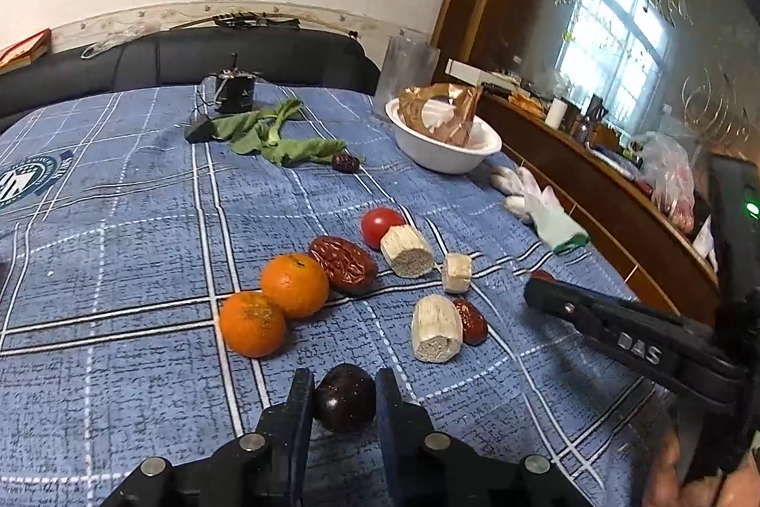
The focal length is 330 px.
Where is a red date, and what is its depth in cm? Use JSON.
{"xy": [350, 268], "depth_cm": 18.6}
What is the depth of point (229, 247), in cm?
20.0
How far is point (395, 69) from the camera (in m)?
0.415
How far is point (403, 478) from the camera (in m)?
0.070
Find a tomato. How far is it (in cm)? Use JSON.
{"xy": [377, 220], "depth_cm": 22.3}
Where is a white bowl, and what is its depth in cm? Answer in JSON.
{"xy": [440, 157], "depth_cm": 33.8}
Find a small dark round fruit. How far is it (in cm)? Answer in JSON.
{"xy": [344, 396], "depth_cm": 11.8}
